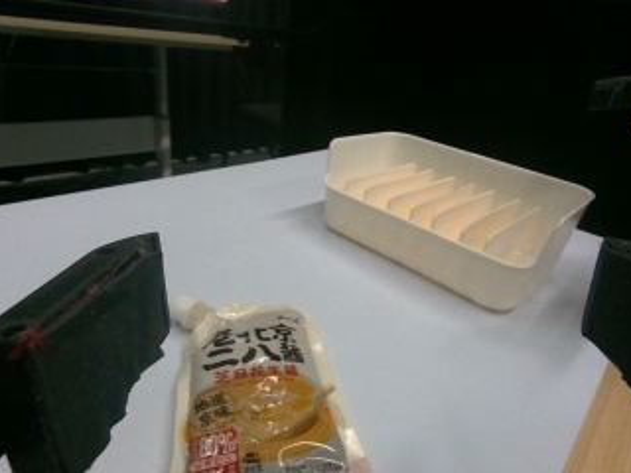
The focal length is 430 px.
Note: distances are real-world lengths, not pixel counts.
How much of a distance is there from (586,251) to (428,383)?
13.21 inches

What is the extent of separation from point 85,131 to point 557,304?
177.6 centimetres

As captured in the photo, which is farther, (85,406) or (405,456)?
(405,456)

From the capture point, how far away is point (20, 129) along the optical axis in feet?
5.066

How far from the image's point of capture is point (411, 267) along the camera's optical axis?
393mm

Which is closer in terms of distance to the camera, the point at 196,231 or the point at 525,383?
the point at 525,383

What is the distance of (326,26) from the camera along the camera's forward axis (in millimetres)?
1528

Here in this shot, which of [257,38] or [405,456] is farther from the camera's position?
[257,38]

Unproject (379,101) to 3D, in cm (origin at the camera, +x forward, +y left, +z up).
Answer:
(135.2, -20.5, 42.9)

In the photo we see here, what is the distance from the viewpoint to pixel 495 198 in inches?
17.32

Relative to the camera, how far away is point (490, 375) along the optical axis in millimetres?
285

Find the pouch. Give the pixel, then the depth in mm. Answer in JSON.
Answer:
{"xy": [257, 393], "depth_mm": 230}

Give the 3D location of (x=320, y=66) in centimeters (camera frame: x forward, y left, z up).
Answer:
(156.3, -1.9, 62.3)

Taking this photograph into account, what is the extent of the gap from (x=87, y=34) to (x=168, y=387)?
114.2 centimetres

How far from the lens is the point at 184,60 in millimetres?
2329

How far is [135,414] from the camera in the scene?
23.1 cm

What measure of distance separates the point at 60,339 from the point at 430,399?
244mm

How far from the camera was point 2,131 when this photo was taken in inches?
59.48
